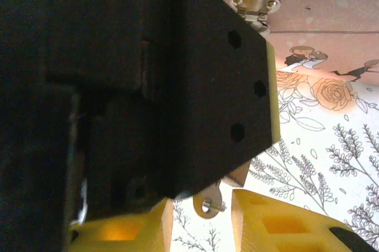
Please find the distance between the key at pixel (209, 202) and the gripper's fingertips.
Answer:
0.004 meters in a straight line.
